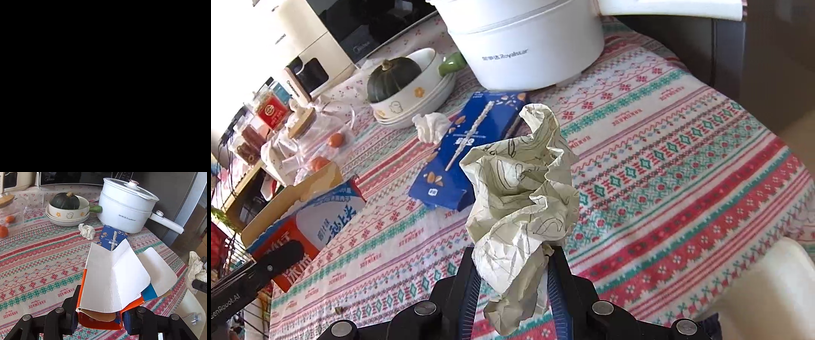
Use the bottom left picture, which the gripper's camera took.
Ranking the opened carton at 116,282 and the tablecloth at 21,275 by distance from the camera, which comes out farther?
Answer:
The tablecloth.
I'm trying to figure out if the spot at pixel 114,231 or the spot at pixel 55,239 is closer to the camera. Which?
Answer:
The spot at pixel 55,239.
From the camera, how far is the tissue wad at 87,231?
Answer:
0.359 meters.
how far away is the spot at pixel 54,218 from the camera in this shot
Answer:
0.343 meters.
